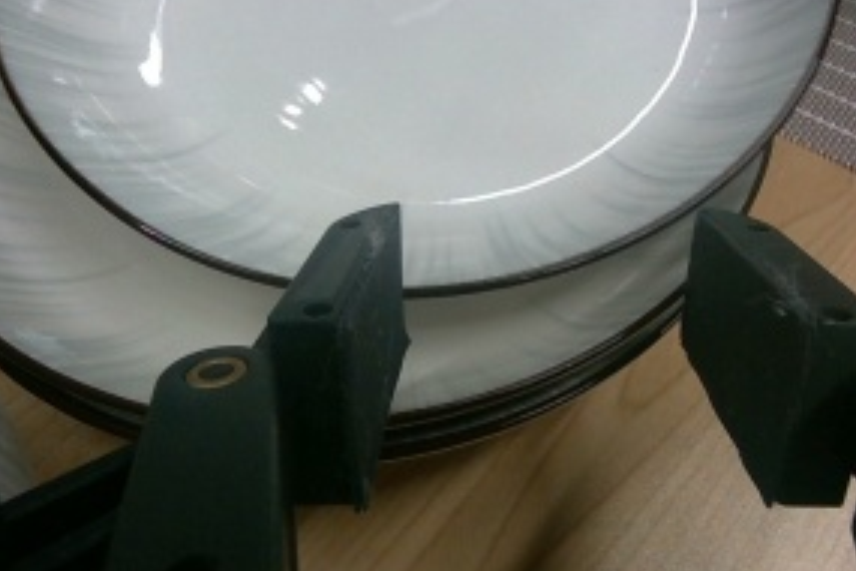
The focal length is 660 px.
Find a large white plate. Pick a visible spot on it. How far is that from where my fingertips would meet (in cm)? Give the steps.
Where the fingertips would meet: pixel (542, 282), depth ~ 11.4 cm
Large white plate: pixel (506, 52), depth ~ 16.7 cm
Ahead = object depth - fingertip depth = 16.7 - 11.4 = 5.3 cm
Right of the fingertips ~ -0.5 cm
Down from the fingertips ~ -5.5 cm
Distance = sqrt(ahead**2 + right**2 + down**2) = sqrt(5.3**2 + (-0.5)**2 + (-5.5)**2) = 7.7 cm
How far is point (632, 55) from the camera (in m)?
0.161
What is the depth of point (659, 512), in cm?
12.3
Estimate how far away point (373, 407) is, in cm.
7.8
